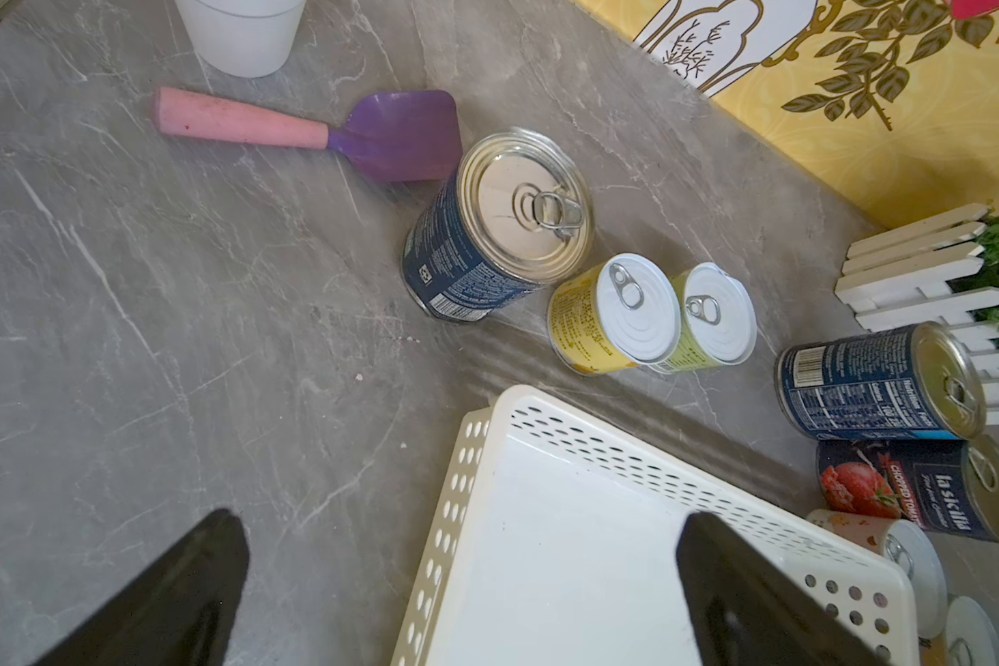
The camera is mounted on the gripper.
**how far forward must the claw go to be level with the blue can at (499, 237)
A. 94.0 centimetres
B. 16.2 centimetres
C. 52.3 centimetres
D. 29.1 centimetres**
B

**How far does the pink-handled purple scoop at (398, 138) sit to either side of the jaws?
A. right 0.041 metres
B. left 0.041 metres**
B

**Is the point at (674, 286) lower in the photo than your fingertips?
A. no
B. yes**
A

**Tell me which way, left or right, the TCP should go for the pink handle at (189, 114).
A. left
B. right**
A

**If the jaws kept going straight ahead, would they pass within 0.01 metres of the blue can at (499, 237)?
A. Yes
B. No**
B

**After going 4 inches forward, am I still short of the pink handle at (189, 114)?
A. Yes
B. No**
A

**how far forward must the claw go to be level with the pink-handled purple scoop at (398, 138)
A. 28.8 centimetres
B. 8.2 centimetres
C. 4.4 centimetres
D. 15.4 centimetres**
A

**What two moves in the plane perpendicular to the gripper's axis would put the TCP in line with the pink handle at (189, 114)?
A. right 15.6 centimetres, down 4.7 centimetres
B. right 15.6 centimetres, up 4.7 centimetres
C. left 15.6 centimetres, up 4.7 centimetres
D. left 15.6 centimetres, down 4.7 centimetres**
C

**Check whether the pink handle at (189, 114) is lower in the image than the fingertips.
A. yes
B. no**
B

